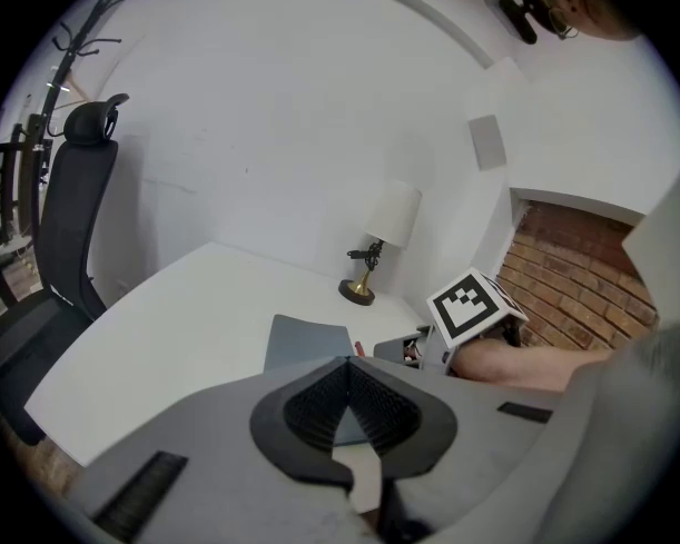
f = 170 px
Q: What is the range offset of the spot at [219, 188] behind the notebook at pixel [306, 343] in cm? Round it. Number only.
A: 18
Q: need distance the spot at [479, 358] to the notebook at pixel [306, 343]
Use cm. Round it. Number only.
A: 25
Q: Please report the distance between the lens and the spot at [480, 278]. Use cm. Round it. Number only.
A: 14
Q: Need depth of the spot at [265, 261] from the camera. Use cm. Round it. Number only.
A: 55
